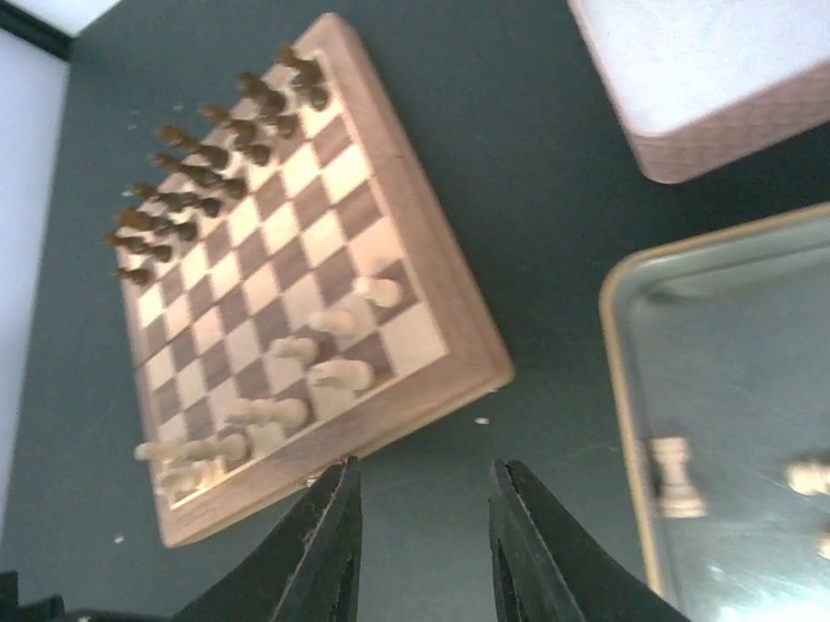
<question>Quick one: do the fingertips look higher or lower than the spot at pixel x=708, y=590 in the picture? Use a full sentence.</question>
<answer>In the picture, the fingertips appear higher than the spot at pixel x=708, y=590.</answer>
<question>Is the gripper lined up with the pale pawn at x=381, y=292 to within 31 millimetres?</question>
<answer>no</answer>
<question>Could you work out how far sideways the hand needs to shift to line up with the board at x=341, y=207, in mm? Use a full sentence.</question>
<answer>I need to move sideways to line up with the board at x=341, y=207, and the move is 50 millimetres to the left.</answer>
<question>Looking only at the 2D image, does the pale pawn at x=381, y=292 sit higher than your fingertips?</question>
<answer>Yes.</answer>
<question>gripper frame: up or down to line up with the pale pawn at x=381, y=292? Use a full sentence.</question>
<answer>To aim directly at the pale pawn at x=381, y=292, the end effector must shift, in its own frame, down.</answer>
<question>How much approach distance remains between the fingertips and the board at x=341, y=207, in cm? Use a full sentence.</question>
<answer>The remaining forward travel before the fingers are even with the board at x=341, y=207 is 24.1 centimetres.</answer>
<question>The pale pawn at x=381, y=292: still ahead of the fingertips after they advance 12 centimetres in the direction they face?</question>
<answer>yes</answer>
